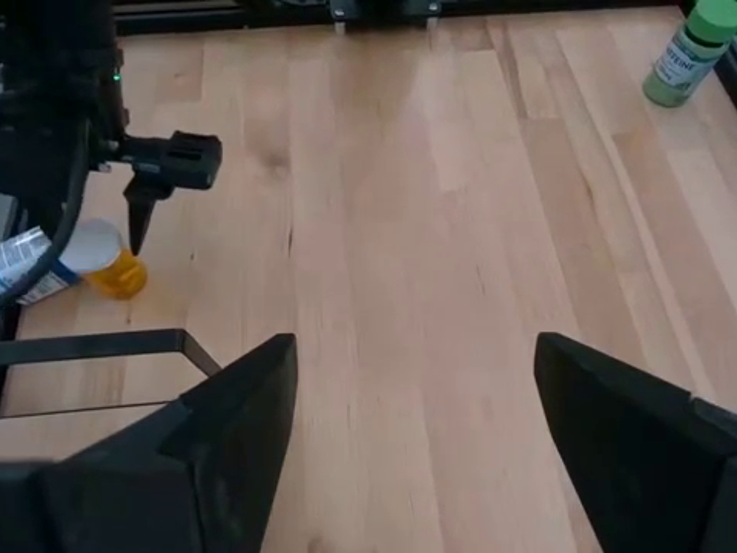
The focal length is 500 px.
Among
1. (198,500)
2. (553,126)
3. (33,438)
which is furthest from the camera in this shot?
(553,126)

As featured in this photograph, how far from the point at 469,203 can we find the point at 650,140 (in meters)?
0.213

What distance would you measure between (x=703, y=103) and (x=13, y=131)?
2.065 ft

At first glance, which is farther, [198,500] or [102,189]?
[102,189]

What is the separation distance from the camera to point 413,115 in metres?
0.517

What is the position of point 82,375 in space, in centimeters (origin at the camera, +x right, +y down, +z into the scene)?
(-23.0, 8.0, 39.4)

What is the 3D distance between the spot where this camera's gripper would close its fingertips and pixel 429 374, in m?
0.297

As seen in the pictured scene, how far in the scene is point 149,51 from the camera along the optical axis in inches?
21.83

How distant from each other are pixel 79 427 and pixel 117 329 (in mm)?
100

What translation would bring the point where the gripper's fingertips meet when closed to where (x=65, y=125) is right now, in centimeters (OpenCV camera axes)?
(-18.4, -10.4, 17.0)

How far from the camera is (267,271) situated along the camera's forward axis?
1.432 ft

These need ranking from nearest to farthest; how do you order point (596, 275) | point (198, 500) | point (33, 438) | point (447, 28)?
point (198, 500), point (33, 438), point (596, 275), point (447, 28)

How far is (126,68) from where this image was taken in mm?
542

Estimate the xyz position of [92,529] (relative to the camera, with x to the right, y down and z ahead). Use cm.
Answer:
(-2.5, 2.3, 4.4)

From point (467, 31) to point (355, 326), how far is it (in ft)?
1.271

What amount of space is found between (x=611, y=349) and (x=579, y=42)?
0.373 m

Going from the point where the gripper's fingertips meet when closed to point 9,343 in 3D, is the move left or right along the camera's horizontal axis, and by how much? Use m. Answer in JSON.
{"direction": "left", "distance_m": 0.170}

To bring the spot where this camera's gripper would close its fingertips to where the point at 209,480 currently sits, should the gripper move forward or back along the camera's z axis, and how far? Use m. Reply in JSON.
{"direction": "back", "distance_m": 0.043}

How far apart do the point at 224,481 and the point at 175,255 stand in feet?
1.327

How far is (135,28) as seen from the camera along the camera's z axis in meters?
0.562

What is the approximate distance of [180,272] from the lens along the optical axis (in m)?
0.435

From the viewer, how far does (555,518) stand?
1.158 feet

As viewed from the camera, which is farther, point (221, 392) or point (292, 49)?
point (292, 49)

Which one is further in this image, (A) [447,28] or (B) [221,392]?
(A) [447,28]

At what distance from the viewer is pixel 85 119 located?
283mm

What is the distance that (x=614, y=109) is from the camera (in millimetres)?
524

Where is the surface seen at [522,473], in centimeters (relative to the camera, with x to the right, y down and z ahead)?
(11.5, 14.7, 36.6)
